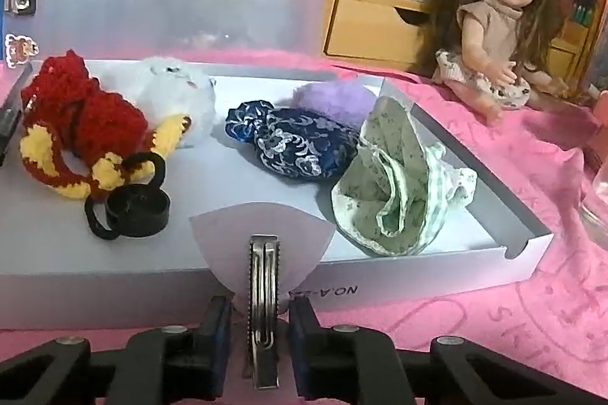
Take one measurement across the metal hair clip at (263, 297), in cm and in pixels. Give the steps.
Physical size ~ 4.8 cm
Opposite edges: (263, 389), (264, 235)
Size in the image = sqrt((264 - 263)**2 + (389 - 235)**2) = 154 px
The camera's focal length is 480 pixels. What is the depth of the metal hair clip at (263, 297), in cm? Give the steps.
Distance = focal length * physical size / size in the image = 480 * 4.8 / 154 = 15.0 cm
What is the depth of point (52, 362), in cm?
8.1
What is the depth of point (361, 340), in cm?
9.5
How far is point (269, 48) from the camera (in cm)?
48.0
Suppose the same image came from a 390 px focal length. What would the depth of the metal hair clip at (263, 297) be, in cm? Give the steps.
Distance = focal length * physical size / size in the image = 390 * 4.8 / 154 = 12.2 cm
